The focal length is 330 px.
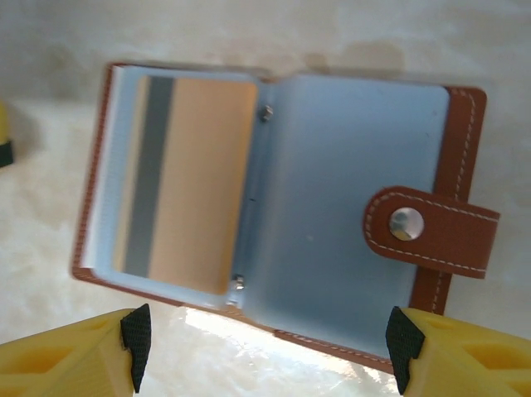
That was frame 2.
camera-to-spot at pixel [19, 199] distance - 17 cm.
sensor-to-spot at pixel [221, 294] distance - 13 cm.
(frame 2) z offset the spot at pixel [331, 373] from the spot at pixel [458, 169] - 3 cm.
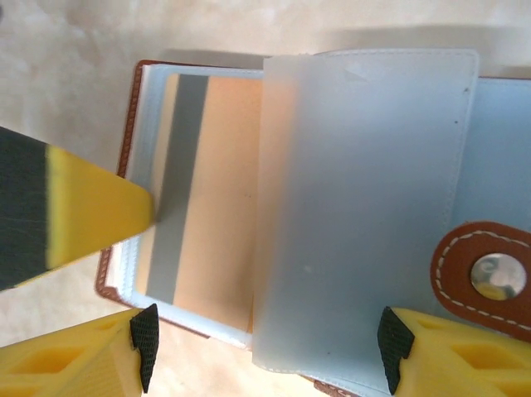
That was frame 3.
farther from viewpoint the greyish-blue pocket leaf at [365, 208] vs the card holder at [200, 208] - The card holder.
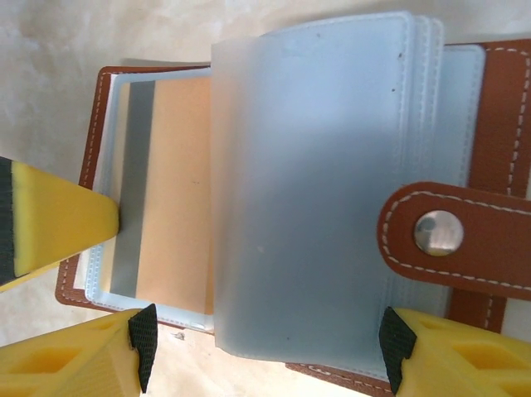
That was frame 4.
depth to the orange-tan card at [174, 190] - 12 cm.
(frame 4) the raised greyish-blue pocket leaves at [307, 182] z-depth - 9 cm.
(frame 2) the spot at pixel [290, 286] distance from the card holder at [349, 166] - 5 cm.
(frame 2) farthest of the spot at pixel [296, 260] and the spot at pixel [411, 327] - The spot at pixel [296, 260].
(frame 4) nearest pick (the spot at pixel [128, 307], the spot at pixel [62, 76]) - The spot at pixel [128, 307].
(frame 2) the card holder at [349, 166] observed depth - 11 cm.
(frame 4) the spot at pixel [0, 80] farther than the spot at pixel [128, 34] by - 5 cm.
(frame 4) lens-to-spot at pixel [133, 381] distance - 8 cm.
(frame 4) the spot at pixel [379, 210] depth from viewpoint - 9 cm.
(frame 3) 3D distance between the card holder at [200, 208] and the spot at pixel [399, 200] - 7 cm.
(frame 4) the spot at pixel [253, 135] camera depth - 10 cm.
